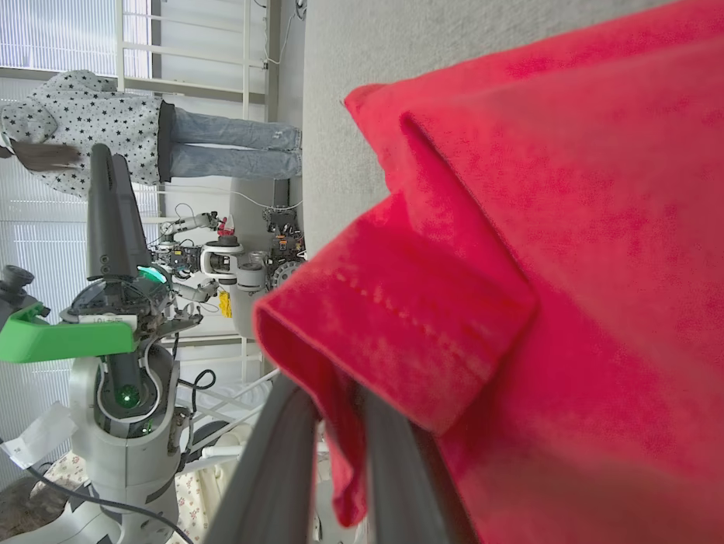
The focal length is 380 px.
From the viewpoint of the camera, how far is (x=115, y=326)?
0.21 m

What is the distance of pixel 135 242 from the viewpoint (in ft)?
0.77

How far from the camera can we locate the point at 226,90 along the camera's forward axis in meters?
2.51

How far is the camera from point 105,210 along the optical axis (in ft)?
0.74

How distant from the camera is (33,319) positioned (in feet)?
0.71

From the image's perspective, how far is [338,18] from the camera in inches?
12.99
